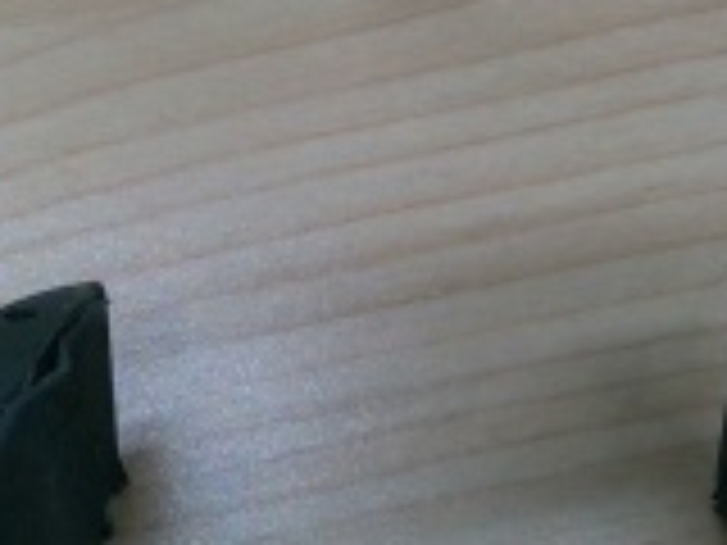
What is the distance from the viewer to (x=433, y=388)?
11.1 cm

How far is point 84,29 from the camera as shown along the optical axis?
0.453 feet

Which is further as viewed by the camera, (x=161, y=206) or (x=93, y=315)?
(x=161, y=206)

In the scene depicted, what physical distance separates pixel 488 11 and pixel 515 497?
0.234ft

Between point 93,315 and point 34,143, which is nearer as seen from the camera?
point 93,315

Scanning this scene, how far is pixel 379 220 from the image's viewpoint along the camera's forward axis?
4.83 inches

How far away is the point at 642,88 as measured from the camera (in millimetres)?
135

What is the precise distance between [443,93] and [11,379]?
0.078 metres

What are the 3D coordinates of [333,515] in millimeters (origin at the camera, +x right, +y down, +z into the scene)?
(-3, 26, 103)

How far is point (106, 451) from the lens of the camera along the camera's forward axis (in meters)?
0.094

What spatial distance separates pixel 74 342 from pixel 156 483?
2.9cm

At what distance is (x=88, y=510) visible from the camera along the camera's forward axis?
0.084 m

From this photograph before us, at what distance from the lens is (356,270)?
0.390 ft

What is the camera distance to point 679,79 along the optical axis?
0.447 ft

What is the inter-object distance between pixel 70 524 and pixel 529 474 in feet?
0.165

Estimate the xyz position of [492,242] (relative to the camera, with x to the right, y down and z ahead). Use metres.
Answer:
(0.016, -0.004, 0.122)

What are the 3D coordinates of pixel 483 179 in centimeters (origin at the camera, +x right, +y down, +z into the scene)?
(1.5, -1.2, 12.6)

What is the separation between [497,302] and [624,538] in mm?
30

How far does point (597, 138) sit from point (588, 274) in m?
0.021

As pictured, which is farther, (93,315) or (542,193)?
(542,193)

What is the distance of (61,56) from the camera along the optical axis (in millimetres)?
135
